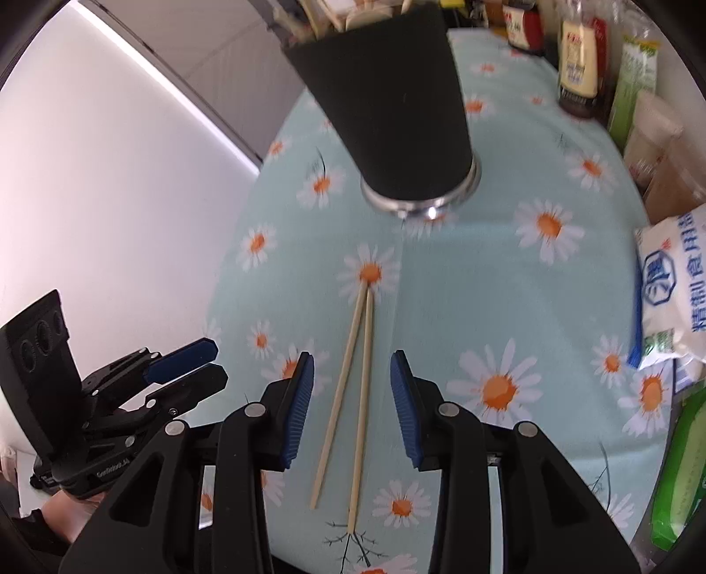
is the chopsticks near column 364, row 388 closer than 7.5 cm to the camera no
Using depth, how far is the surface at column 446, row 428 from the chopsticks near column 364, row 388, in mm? Straight line: 118 mm.
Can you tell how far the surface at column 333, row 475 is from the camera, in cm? The depth is 17.0 cm.
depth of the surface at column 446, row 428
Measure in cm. It's roughly 7.1 cm from the lens.
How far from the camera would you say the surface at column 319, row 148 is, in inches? It's about 12.6 in away.
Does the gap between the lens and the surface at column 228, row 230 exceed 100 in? no
